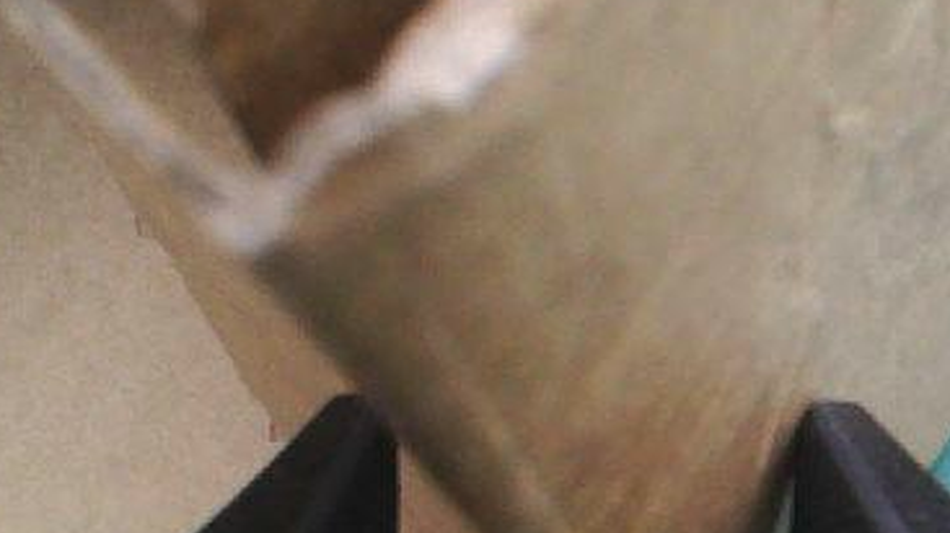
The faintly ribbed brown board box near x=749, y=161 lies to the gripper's right.
